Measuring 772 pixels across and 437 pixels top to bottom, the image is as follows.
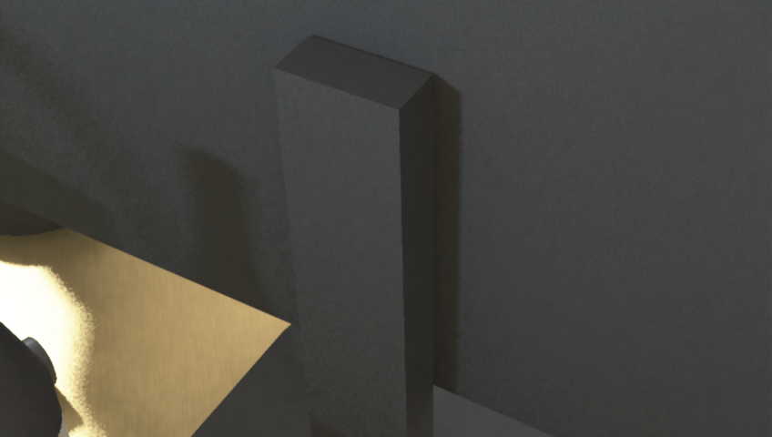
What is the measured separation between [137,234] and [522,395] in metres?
0.218

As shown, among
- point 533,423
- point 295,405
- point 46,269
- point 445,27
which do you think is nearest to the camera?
point 445,27

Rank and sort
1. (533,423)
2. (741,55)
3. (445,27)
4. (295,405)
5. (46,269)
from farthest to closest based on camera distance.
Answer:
(46,269) → (295,405) → (533,423) → (445,27) → (741,55)

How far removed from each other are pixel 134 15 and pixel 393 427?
218 millimetres

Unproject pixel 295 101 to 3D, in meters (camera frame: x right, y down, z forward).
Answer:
(-0.034, -0.045, 0.482)

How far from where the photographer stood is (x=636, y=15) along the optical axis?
411mm

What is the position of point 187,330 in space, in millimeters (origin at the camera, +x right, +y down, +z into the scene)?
(-120, 68, 761)

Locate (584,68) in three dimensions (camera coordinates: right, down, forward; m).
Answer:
(0.068, -0.051, 0.435)

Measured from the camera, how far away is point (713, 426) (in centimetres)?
50.9

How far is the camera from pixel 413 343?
54.8cm

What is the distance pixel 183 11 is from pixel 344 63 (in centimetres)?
8.8

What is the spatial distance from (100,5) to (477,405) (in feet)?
0.990

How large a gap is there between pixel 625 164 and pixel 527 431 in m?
0.270

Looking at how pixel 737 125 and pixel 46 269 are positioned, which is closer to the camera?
pixel 737 125

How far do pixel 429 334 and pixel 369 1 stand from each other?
0.537ft

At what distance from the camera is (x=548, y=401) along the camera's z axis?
1.819ft

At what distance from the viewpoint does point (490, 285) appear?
0.528m

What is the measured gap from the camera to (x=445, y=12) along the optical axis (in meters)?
0.452

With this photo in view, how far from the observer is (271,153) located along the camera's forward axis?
1.810 ft

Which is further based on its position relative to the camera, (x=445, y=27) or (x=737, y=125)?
(x=445, y=27)

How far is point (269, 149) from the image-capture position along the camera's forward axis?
551mm

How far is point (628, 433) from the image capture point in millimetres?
539

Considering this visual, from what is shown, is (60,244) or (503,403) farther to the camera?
(60,244)
